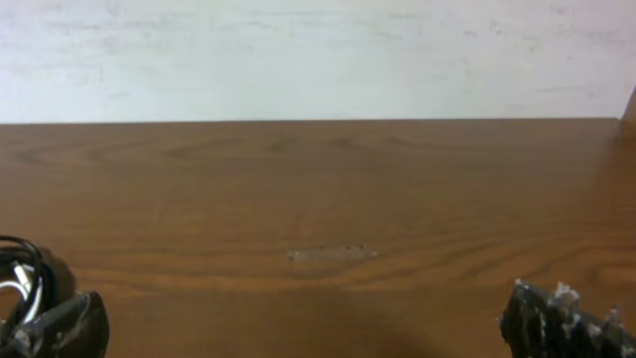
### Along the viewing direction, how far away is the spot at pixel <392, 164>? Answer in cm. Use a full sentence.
The camera sees the spot at pixel <392, 164> at a depth of 51.0cm.

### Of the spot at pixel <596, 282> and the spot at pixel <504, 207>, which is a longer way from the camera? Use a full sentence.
Seen from the camera, of the spot at pixel <596, 282> and the spot at pixel <504, 207> the further one is the spot at pixel <504, 207>.

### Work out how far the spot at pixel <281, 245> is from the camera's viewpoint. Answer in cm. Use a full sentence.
The distance between the lens and the spot at pixel <281, 245> is 36.8cm.

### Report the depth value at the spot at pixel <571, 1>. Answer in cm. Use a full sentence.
From the look of it, the spot at pixel <571, 1> is 57.1cm from the camera.

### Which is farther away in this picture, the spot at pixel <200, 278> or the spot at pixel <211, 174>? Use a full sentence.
Of the spot at pixel <200, 278> and the spot at pixel <211, 174>, the more remote from the camera is the spot at pixel <211, 174>.

